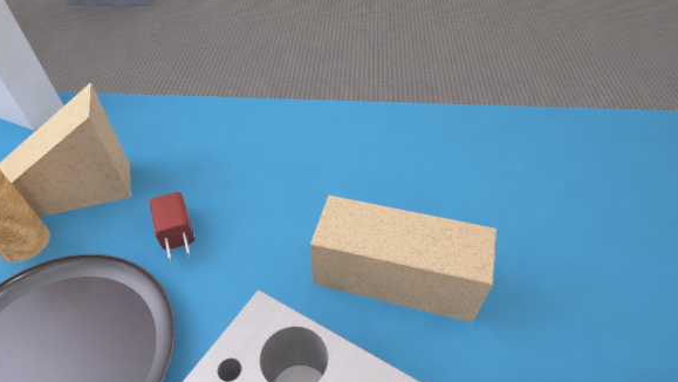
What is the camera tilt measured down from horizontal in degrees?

46°

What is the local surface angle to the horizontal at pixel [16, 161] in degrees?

30°

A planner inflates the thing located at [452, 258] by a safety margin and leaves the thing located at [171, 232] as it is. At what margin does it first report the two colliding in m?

0.087 metres

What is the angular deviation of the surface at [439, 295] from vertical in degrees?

0°

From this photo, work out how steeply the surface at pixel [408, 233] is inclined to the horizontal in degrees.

0°

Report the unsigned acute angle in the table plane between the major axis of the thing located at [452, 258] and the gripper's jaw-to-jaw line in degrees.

17°

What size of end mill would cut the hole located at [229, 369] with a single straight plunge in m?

0.012 metres

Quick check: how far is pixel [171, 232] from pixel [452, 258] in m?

0.190 metres

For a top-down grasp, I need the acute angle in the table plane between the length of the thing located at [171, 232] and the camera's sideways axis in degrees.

68°

